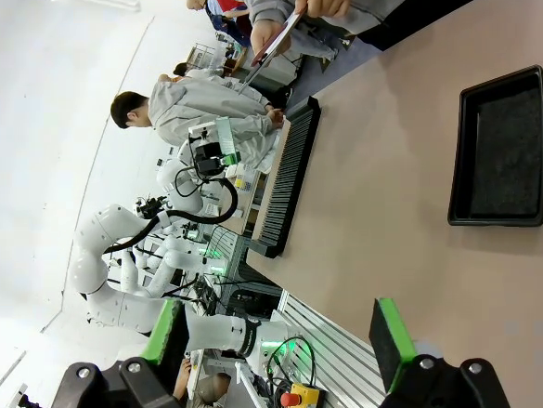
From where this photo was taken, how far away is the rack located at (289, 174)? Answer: roughly 0.986 meters
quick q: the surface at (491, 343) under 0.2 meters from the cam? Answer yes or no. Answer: no
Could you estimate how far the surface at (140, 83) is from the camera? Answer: roughly 4.725 meters
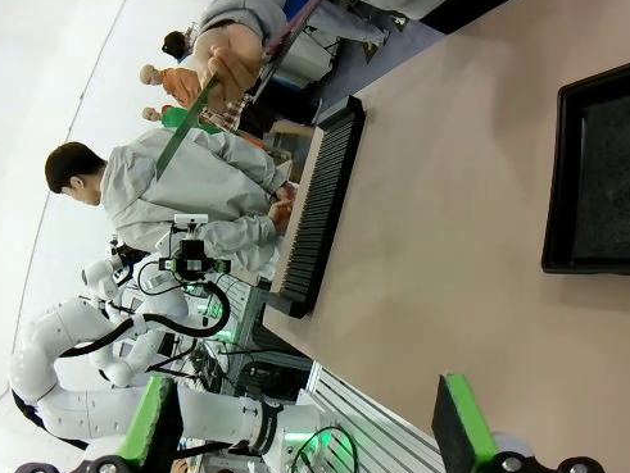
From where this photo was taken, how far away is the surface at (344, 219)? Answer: roughly 0.917 meters
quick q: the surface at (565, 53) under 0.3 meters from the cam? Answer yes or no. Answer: no
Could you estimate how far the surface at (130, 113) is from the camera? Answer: roughly 4.775 meters
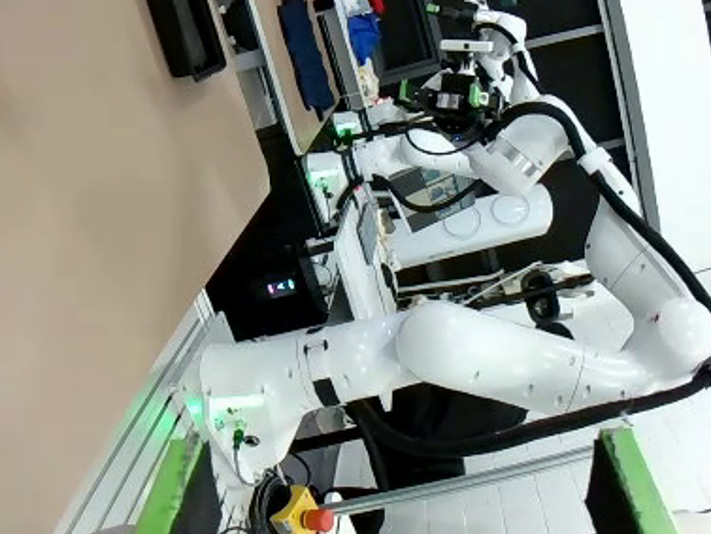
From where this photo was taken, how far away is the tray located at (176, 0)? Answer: roughly 0.757 meters
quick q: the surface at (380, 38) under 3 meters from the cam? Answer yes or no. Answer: no
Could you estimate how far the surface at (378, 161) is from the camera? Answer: roughly 1.976 meters
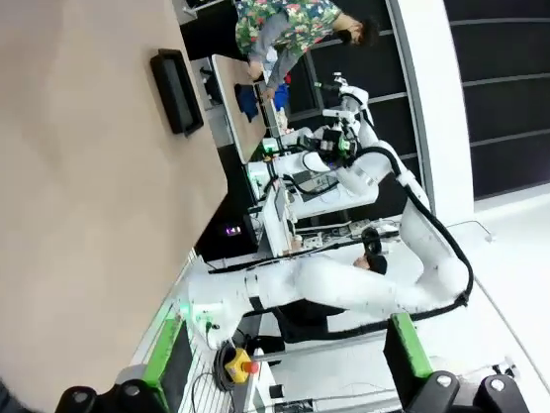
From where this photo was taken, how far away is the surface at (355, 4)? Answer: roughly 3.986 meters
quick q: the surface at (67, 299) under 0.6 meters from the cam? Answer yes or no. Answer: yes
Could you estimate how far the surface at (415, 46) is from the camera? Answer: roughly 3.912 meters
